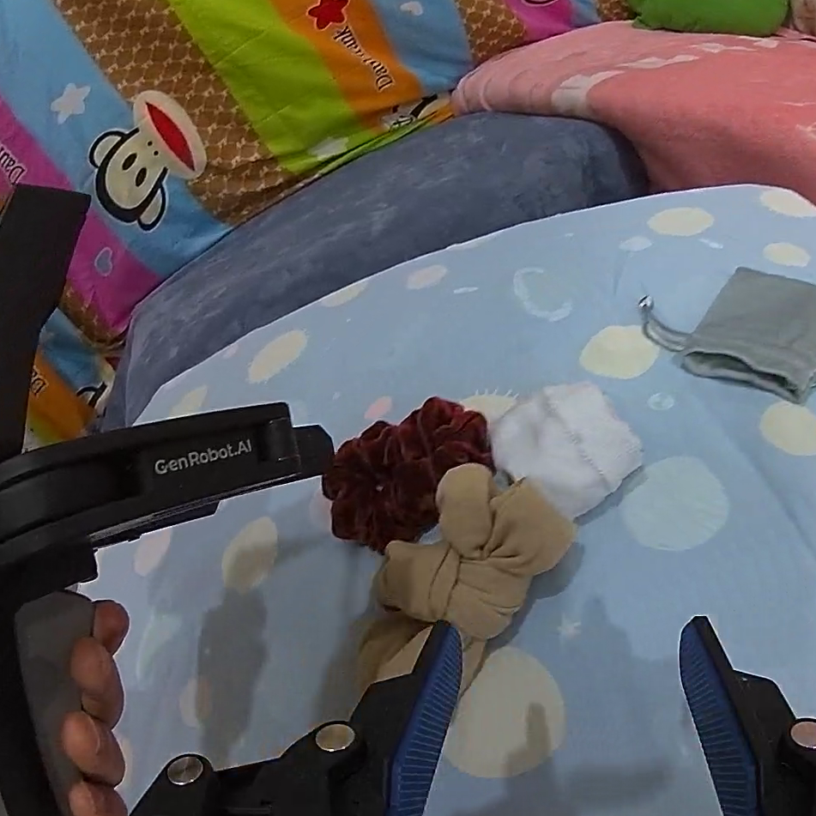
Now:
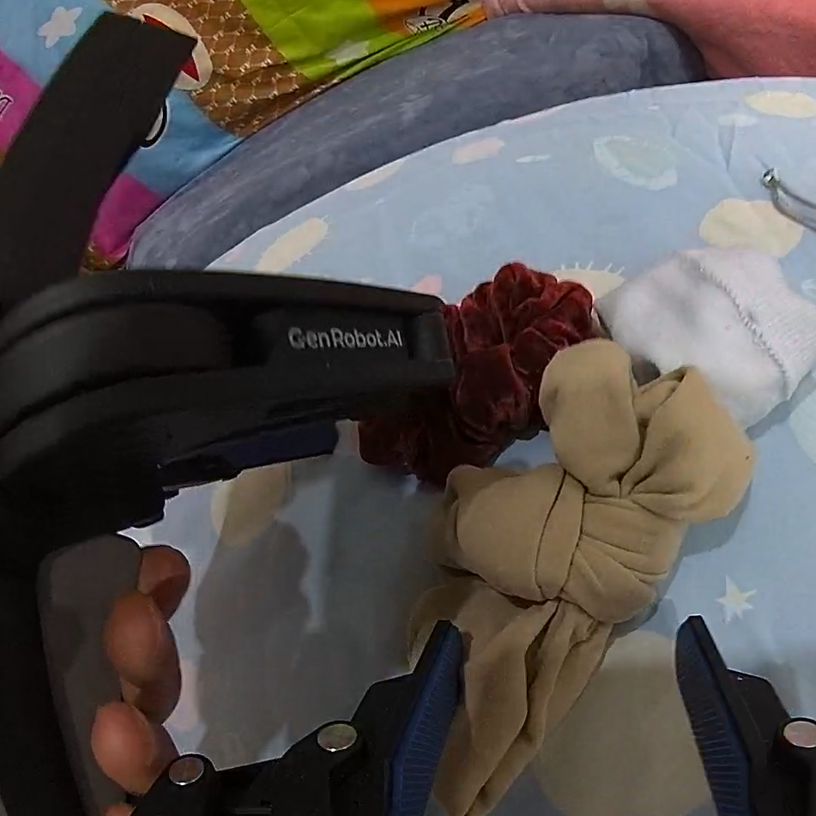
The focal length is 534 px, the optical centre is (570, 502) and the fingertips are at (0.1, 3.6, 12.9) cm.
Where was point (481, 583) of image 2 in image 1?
[402, 613]
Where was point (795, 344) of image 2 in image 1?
[612, 454]
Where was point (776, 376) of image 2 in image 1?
[596, 477]
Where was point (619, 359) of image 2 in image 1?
[481, 475]
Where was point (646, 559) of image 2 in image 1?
[497, 597]
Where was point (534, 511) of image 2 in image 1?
[428, 569]
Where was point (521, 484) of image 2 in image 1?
[421, 552]
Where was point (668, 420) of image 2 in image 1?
[507, 512]
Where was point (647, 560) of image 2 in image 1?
[498, 598]
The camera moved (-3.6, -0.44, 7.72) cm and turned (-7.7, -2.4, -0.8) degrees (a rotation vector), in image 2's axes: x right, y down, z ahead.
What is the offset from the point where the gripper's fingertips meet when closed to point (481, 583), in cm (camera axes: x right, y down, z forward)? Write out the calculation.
Same point in image 1: (402, 613)
Lens distortion: too large to triangulate
Depth by eye ≈ 12.9 cm
Right of the camera = (x − centre x) × depth / focal length = (481 − 570) × 12.9 / 534 = -2.2 cm
Down from the camera = (y − centre y) × depth / focal length = (583 − 502) × 12.9 / 534 = 2.0 cm
From the fingertips = (right, down, depth) − fingertips = (-2.2, 2.0, 12.9) − (0.1, 3.6, 12.9) = (-2.3, -1.6, 0.0) cm
Is that point where the fingertips would close? maybe
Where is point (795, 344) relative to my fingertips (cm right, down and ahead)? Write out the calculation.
Same point in image 1: (612, 454)
Lens distortion: too large to triangulate
Depth by eye ≈ 13.3 cm
Right of the camera ≈ 6.2 cm
Down from the camera ≈ -4.4 cm
From the fingertips = (right, down, depth) − fingertips = (6.2, -4.4, 13.3) − (0.1, 3.6, 12.9) = (6.1, -8.0, 0.4) cm
Is that point where the fingertips would close? no
